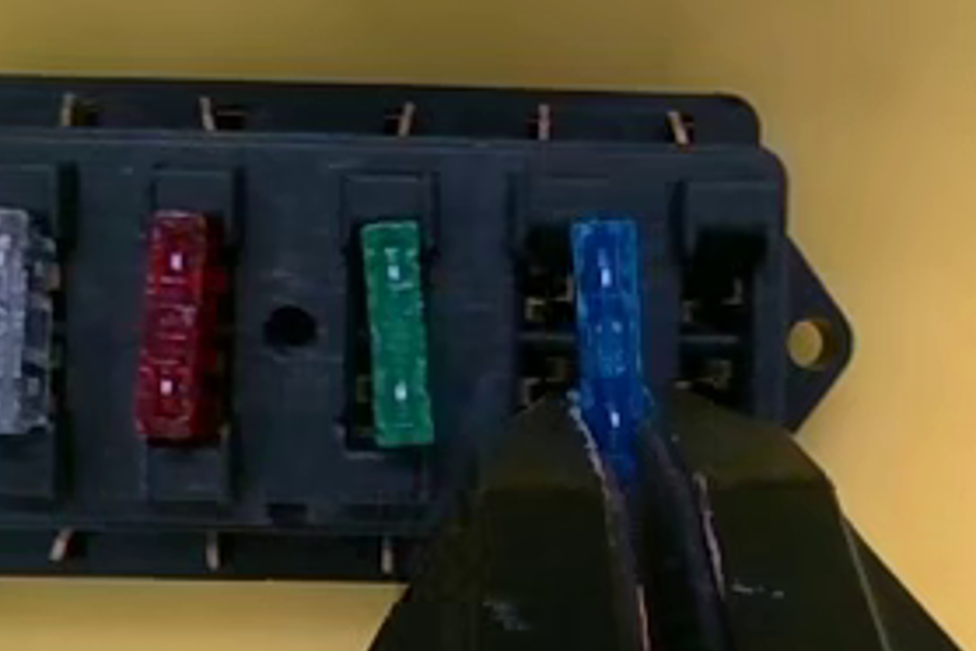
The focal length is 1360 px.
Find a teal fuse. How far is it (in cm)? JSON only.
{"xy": [386, 243], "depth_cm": 11.7}
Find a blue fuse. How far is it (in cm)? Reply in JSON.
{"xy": [610, 313], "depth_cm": 10.4}
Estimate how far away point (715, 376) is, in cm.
12.6
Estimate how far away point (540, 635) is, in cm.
6.7
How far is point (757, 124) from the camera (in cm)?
14.2
